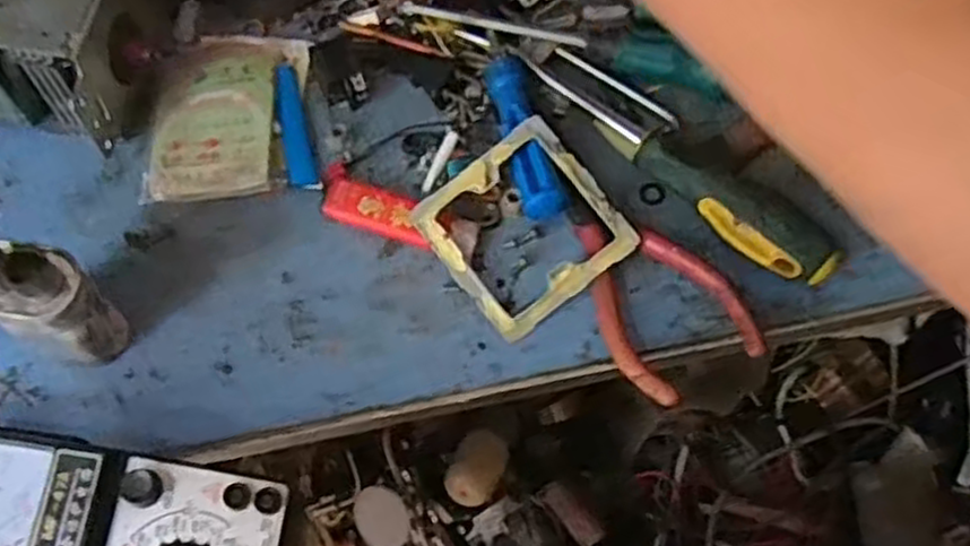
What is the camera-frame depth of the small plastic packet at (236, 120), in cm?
45.4
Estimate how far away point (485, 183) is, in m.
0.41
